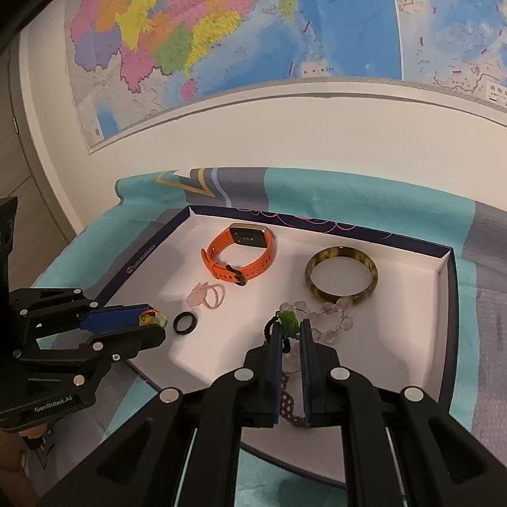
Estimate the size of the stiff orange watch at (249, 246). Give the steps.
True size ~ 6.8 cm
Endpoints: (212, 274), (270, 231)
Size in pixels = sqrt((270 - 212)**2 + (274 - 231)**2) = 72 px
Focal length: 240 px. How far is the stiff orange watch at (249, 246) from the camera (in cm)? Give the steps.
Depth = focal length * true size / size in pixels = 240 * 6.8 / 72 = 22.7 cm
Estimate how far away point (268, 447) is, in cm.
11.7
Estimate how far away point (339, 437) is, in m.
0.117
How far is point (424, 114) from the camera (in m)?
0.171
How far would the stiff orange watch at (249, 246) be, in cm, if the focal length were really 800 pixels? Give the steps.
Depth = focal length * true size / size in pixels = 800 * 6.8 / 72 = 75.6 cm
